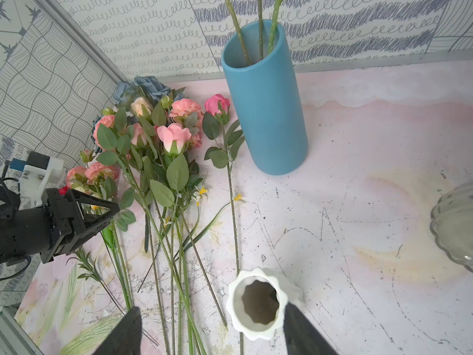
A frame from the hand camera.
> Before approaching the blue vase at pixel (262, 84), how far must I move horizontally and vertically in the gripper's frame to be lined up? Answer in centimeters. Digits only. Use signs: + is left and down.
(-5.5, -7.9)
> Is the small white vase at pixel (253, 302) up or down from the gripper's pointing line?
down
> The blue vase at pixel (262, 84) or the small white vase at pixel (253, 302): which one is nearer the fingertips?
small white vase
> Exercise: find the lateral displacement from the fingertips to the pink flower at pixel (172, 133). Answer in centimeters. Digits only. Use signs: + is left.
+7.4
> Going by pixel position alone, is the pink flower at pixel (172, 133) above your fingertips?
yes
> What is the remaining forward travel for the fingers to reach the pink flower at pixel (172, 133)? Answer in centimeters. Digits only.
35.6
